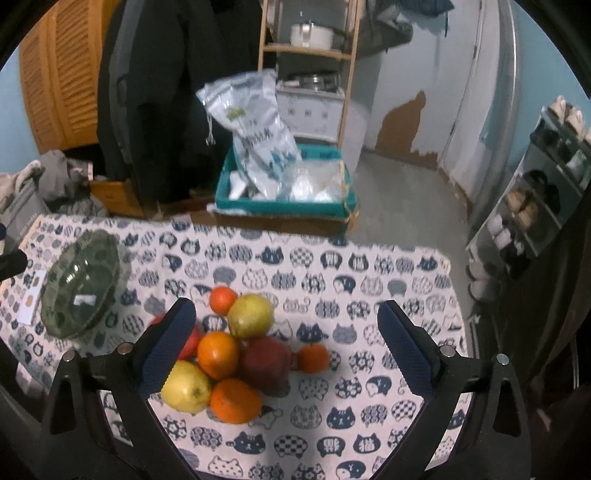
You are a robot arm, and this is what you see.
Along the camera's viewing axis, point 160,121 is 497 millimetres out.
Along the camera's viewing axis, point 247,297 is 297 millimetres out.
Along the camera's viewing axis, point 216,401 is 205 millimetres out.
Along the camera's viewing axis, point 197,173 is 704 millimetres out.
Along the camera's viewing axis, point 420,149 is 1449 millimetres out.
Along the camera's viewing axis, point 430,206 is 1187 millimetres out.
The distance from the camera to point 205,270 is 379 millimetres.
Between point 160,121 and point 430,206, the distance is 1413 millimetres.
